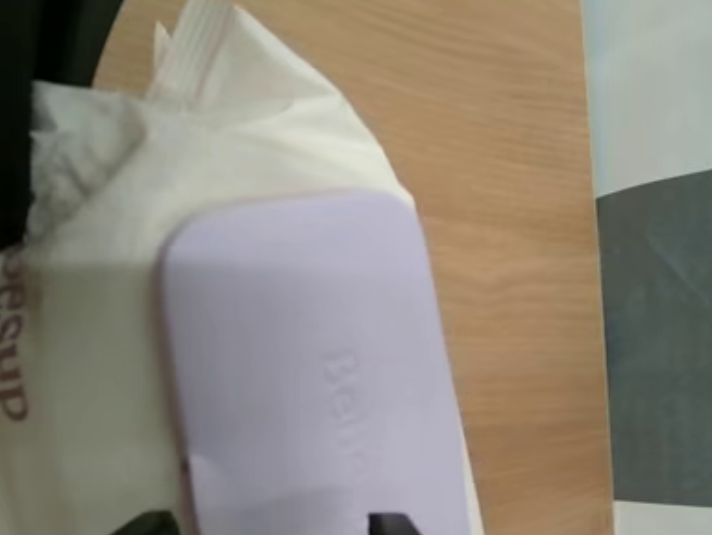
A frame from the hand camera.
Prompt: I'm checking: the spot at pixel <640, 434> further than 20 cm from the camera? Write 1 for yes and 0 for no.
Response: 1

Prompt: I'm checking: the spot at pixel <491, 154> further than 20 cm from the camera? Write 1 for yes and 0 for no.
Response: 1

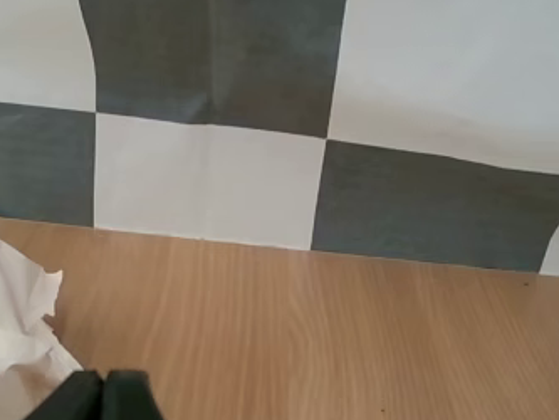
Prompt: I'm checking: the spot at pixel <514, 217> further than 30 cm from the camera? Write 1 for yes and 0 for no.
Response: 1

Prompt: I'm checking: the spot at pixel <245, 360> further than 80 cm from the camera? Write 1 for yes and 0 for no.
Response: 0

